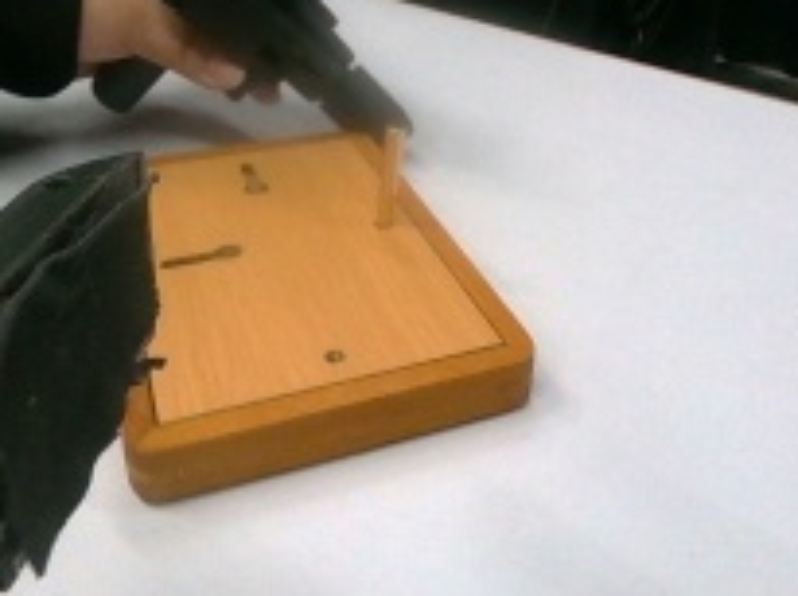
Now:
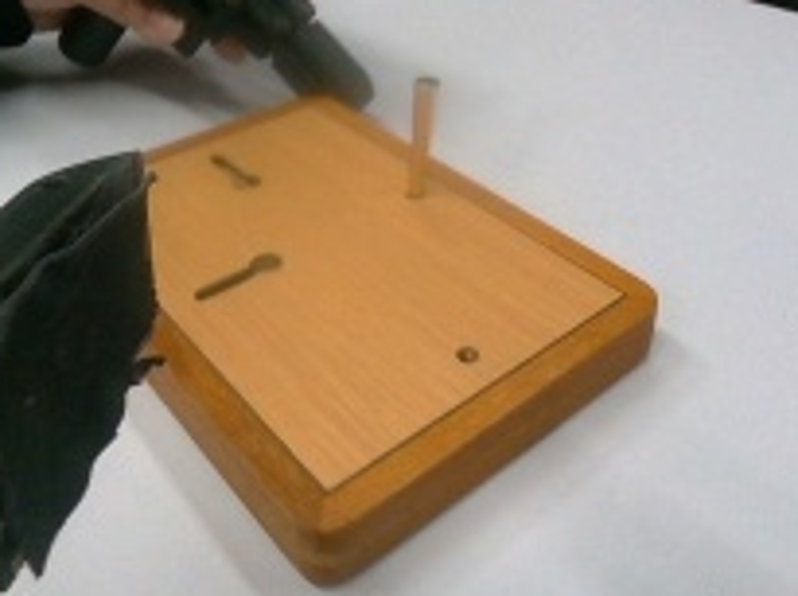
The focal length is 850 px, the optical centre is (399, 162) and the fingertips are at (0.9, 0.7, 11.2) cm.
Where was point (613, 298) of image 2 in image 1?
[491, 342]
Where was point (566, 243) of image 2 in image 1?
[480, 286]
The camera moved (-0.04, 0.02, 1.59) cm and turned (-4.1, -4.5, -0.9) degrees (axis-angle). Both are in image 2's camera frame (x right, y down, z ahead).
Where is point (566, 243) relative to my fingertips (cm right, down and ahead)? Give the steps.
Match in image 1: (480, 286)
Lens distortion: too large to triangulate
Estimated depth ≈ 25.8 cm
Right of the camera = (x - centre x) * depth / focal length = (566 - 399) * 25.8 / 850 = 5.1 cm
Down from the camera = (y - centre y) * depth / focal length = (243 - 162) * 25.8 / 850 = 2.5 cm
From the fingertips = (right, down, depth) - fingertips = (5.1, 2.5, 25.8) - (0.9, 0.7, 11.2) = (4.2, 1.8, 14.6) cm
Is that point where the fingertips would close? no
